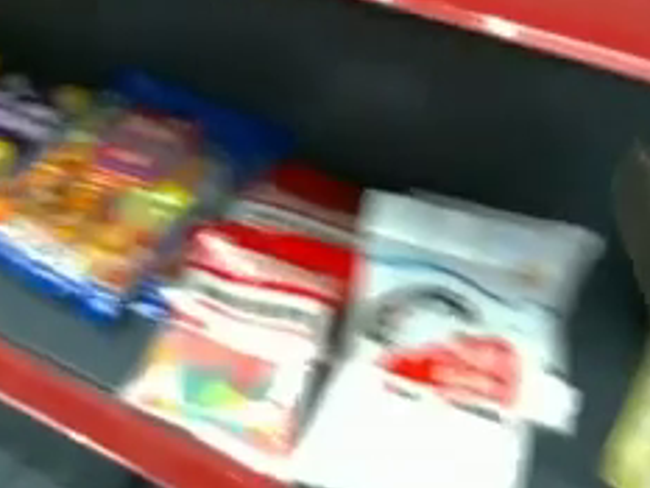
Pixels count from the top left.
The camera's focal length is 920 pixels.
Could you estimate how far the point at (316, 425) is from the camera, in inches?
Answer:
24.1 in
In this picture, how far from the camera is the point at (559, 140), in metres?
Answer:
0.712 m
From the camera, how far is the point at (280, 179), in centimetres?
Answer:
78.8 cm
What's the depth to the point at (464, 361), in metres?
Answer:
0.628 m
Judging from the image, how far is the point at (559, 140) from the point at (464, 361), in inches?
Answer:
7.6 in
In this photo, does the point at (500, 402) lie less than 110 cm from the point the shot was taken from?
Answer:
yes
